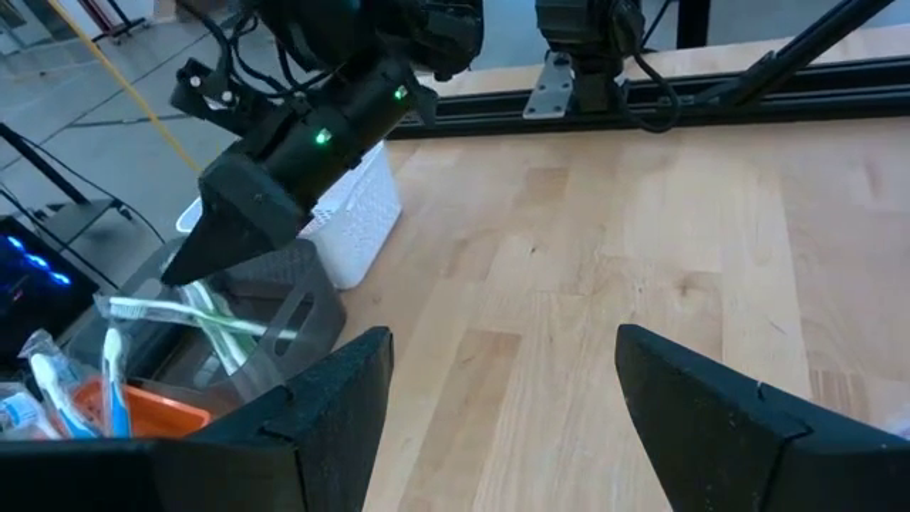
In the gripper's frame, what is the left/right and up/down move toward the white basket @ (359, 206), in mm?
Shift 104 millimeters to the left and 44 millimeters down.

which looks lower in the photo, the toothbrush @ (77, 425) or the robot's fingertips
In the photo, the toothbrush @ (77, 425) appears lower than the robot's fingertips.

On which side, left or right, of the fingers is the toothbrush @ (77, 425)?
Left, as far as I can tell.

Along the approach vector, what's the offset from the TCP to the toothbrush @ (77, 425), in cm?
17.5 centimeters in the pointing direction.

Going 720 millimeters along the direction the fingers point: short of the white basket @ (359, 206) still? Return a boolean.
False

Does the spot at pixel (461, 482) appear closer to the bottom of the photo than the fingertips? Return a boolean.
True.

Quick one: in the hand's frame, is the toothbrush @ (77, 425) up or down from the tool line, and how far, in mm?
In the gripper's own frame, the vertical correction needed to align with the toothbrush @ (77, 425) is 173 millimeters down.

